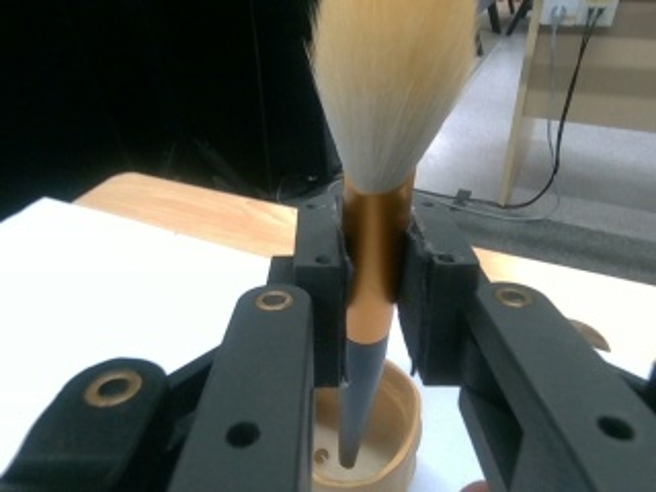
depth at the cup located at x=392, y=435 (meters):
0.213
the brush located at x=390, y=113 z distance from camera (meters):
0.077
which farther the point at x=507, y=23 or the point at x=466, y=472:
point at x=507, y=23
